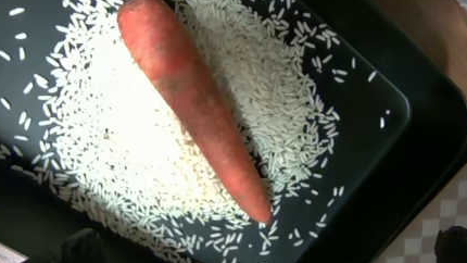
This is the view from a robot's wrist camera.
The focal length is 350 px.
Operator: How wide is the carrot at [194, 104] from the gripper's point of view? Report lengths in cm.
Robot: 2.5 centimeters
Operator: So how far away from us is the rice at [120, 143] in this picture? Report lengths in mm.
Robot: 190 millimeters
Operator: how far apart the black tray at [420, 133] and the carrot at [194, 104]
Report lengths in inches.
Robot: 5.2 inches
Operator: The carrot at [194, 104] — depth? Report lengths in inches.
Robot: 6.6 inches
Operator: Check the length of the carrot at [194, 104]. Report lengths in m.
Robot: 0.129 meters
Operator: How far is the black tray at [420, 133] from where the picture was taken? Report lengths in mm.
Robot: 208 millimeters
